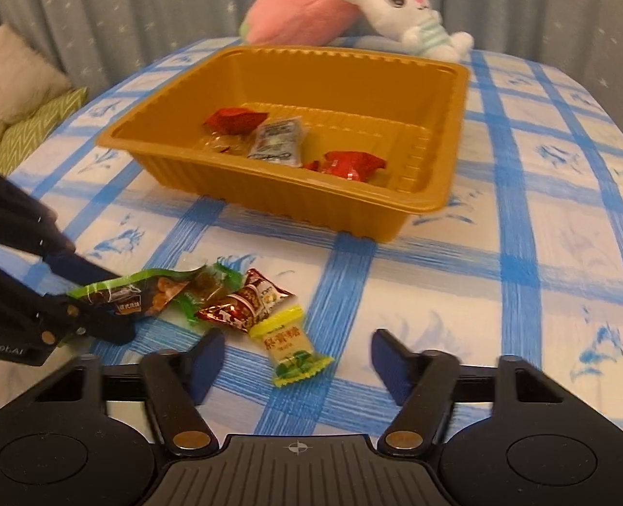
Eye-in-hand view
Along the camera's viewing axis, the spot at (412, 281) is 0.215 metres out.
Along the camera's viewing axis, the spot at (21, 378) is 0.173 metres out.
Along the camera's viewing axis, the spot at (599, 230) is 0.229 metres out.
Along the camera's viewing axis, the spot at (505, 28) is 0.505 metres out.
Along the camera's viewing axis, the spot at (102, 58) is 0.867 metres out.
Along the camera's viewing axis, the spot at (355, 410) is 0.164 metres out.
